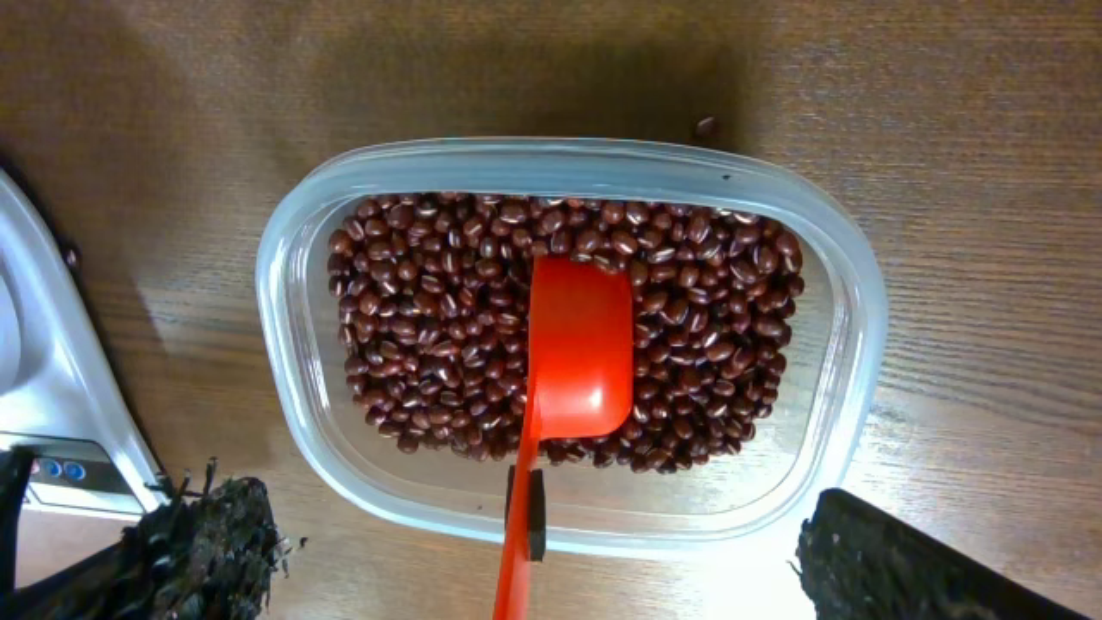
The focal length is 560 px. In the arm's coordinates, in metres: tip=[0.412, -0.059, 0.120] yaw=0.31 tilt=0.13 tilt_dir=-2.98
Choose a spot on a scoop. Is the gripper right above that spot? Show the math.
Scoop: pixel (579, 309)
Going straight down, the gripper lands at: (577, 348)
Offset right in the picture ≈ 0.000 m
Offset up in the picture ≈ 0.009 m
Picture right, in the arm's axes = (cos(yaw), sin(yaw)) = (cos(0.31), sin(0.31)) = (0.952, 0.305)
Picture up, in the arm's axes = (-sin(yaw), cos(yaw)) = (-0.305, 0.952)
Move = offset right × picture right + offset up × picture up = 0.000 × (0.952, 0.305) + 0.009 × (-0.305, 0.952) = (-0.003, 0.009) m
Goal = tip + move = (0.412, -0.059) + (-0.003, 0.009) = (0.409, -0.050) m
Distance to move = √((-0.003)² + 0.009²) = 0.009 m
Lined up (within 0.02 m)? 0.009 < 0.02, so yes
